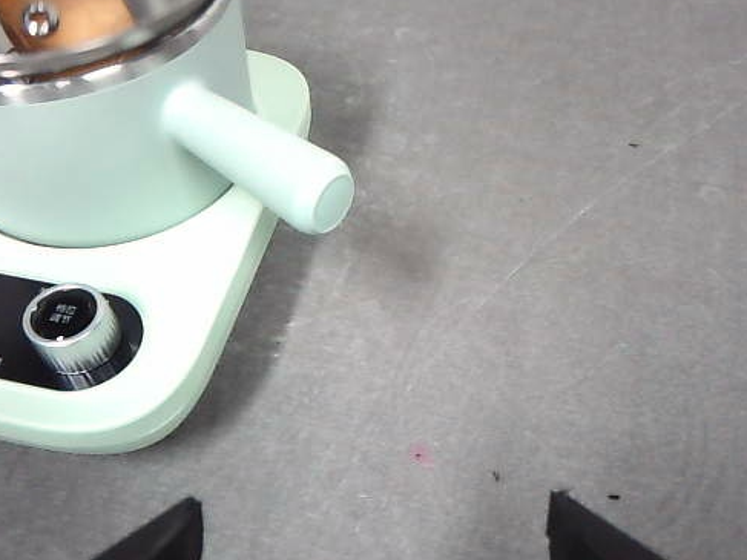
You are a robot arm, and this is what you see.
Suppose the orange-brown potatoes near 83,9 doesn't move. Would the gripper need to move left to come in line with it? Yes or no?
Yes
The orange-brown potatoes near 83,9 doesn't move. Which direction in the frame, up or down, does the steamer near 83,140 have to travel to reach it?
up
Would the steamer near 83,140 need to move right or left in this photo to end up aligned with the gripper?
right
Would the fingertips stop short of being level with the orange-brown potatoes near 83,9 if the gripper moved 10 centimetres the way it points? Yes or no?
Yes
